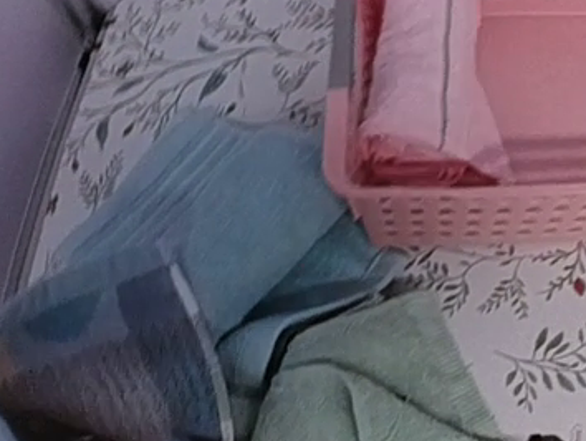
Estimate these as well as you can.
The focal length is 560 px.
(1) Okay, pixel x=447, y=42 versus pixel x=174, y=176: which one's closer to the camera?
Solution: pixel x=447, y=42
